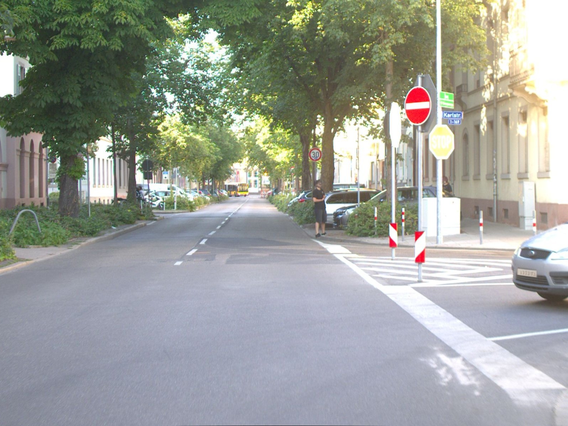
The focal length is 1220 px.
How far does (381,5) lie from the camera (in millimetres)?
34428

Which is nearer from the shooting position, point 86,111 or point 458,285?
point 458,285

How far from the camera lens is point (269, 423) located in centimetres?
776

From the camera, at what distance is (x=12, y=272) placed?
23002mm

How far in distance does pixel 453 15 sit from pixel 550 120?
172 inches

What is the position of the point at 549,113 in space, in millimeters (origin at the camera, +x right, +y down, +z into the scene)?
(7838, -2919, 35980)

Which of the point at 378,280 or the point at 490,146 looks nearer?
the point at 378,280

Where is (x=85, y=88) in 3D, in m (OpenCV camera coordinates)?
(-6.02, -3.73, 36.76)

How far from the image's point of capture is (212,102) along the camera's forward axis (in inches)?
2479

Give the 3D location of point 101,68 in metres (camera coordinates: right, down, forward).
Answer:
(-5.60, -4.40, 37.28)

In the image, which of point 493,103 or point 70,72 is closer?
point 70,72

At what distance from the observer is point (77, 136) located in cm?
3788

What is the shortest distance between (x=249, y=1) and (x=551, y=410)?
28.9m

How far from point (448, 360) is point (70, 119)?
28.6 meters

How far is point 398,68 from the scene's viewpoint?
36846 millimetres

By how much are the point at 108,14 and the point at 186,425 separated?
91.5 feet

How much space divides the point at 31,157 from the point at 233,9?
28.0 m

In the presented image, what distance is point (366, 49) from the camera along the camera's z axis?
127 feet

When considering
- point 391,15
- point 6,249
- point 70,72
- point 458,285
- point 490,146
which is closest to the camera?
point 458,285

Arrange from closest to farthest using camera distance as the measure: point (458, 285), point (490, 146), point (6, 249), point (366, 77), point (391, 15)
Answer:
1. point (458, 285)
2. point (6, 249)
3. point (391, 15)
4. point (366, 77)
5. point (490, 146)

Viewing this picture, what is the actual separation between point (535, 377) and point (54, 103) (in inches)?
1127

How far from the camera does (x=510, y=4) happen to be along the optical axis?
41659 millimetres

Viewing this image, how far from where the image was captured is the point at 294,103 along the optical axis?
192 feet
